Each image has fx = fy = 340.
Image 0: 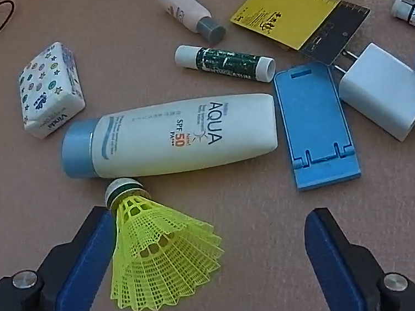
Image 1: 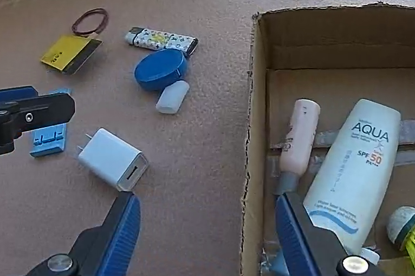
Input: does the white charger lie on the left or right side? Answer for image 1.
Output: Left.
